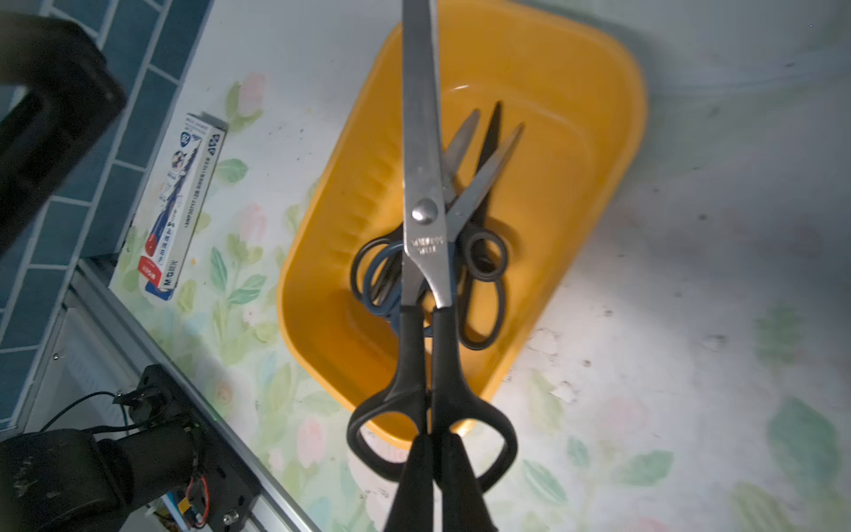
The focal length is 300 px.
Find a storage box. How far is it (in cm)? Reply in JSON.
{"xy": [178, 187], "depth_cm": 33.6}
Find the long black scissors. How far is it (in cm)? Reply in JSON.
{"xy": [439, 460], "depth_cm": 8.2}
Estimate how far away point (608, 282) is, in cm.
20.5
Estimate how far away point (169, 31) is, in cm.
35.9
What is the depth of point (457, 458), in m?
0.08
